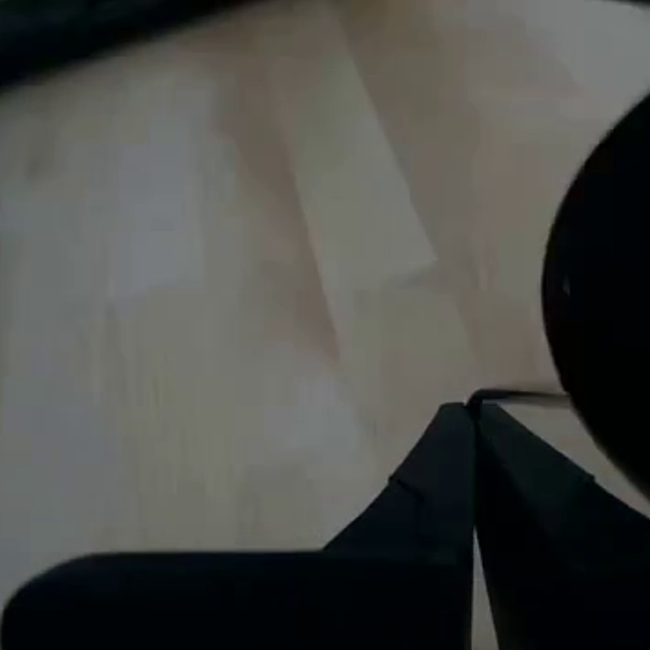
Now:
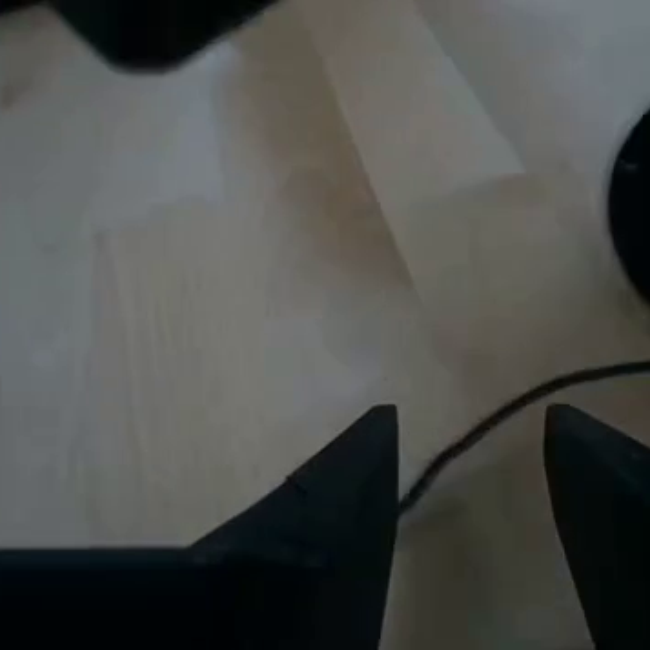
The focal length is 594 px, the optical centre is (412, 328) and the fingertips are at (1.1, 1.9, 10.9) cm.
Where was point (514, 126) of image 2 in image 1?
[435, 218]
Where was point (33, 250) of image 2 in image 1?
[60, 321]
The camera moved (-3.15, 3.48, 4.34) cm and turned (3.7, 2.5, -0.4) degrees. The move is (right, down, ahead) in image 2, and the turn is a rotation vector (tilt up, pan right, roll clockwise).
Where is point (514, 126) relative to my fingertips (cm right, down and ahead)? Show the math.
In image 1: (435, 218)
Lens distortion: small
Without the rotation = (435, 218) rotated by (-3.7, -2.5, 0.4) degrees = (410, 257)
Parallax in y = 257 - 126 = 131 px
Pixels from centre = 257 - 328 = -71 px
Depth = (focal length × move down - pixels from centre × move ahead) / parallax = (594 × 3.48 - (-71) × 4.34) / 131 = (2067.12 - (-308.14)) / 131 = 2375.26 / 131 = 18.1 cm
Right of the camera = (x - centre x) × depth / focal length = (514 - 412) × 18.1 / 594 = 3.1 cm
Down from the camera = (y - centre y) × depth / focal length = (126 - 328) × 18.1 / 594 = -6.2 cm
From the fingertips = (right, down, depth) - fingertips = (3.1, -6.2, 18.1) - (1.1, 1.9, 10.9) = (2.0, -8.1, 7.2) cm
Between the fingers? no
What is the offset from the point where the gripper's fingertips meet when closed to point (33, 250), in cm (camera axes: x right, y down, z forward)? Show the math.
In image 1: (60, 321)
Lens distortion: small
Without the rotation = (60, 321) rotated by (-3.7, -2.5, 0.4) degrees = (23, 357)
Parallax in y = 357 - 250 = 107 px
Pixels from centre = 357 - 328 = 29 px
Depth = (focal length × move down - pixels from centre × move ahead) / parallax = (594 × 3.48 - 29 × 4.34) / 107 = (2067.12 - 125.86) / 107 = 1941.26 / 107 = 18.1 cm
Right of the camera ≈ -11.7 cm
Down from the camera ≈ -2.4 cm
From the fingertips = (right, down, depth) - fingertips = (-11.7, -2.4, 18.1) - (1.1, 1.9, 10.9) = (-12.8, -4.3, 7.2) cm
Between the fingers? no
